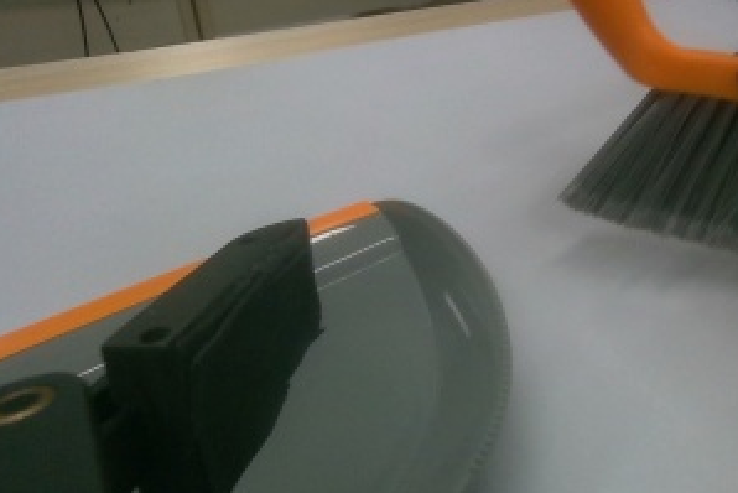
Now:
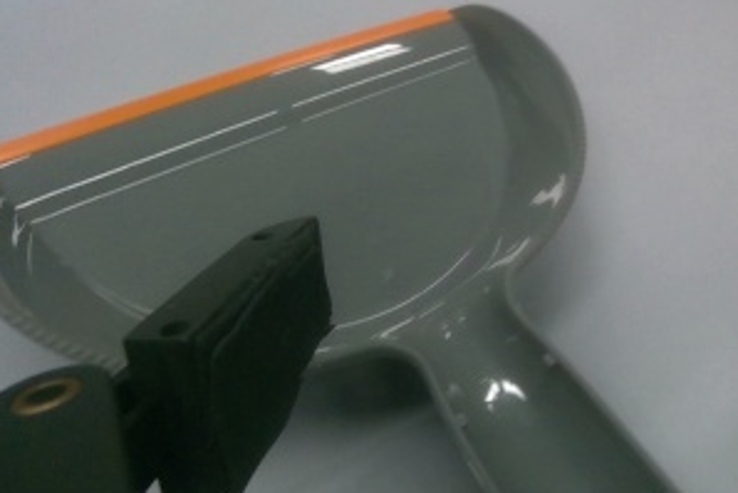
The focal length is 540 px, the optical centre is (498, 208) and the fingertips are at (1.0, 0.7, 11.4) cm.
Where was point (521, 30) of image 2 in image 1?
[438, 223]
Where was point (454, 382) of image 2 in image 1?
out of view
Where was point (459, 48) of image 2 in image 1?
[386, 238]
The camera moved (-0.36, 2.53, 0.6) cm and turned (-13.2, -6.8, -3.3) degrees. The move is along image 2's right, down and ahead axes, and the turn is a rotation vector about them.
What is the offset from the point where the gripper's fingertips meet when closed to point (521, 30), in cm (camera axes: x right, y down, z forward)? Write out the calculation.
Match in image 1: (438, 223)
Lens distortion: small
Corrected for the turn = (438, 223) rotated by (13.2, 6.8, 3.3) degrees = (505, 96)
Shift in y = 96 − 30 = 66 px
Pixels from centre = 96 − 208 = -112 px
Depth = (focal length × move down − pixels from centre × move ahead) / shift = (540 × 2.53 − (-112) × 0.6) / 66 = (1366.2 − (-67.2)) / 66 = 1433.4 / 66 = 21.7 cm
Right of the camera = (x − centre x) × depth / focal length = (521 − 498) × 21.7 / 540 = 0.9 cm
Down from the camera = (y − centre y) × depth / focal length = (30 − 208) × 21.7 / 540 = -7.2 cm
From the fingertips = (right, down, depth) − fingertips = (0.9, -7.2, 21.7) − (1.0, 0.7, 11.4) = (-0.1, -7.9, 10.3) cm
Between the fingers? no
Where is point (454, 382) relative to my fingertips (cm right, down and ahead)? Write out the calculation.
Match in image 1: out of view, so can't triangulate
Estimated depth ≈ 13.9 cm
Right of the camera = (x − centre x) × depth / focal length = (454 − 498) × 13.9 / 540 = -1.1 cm
Down from the camera = (y − centre y) × depth / focal length = (382 − 208) × 13.9 / 540 = 4.5 cm
From the fingertips = (right, down, depth) − fingertips = (-1.1, 4.5, 13.9) − (1.0, 0.7, 11.4) = (-2.1, 3.8, 2.5) cm
Between the fingers? no
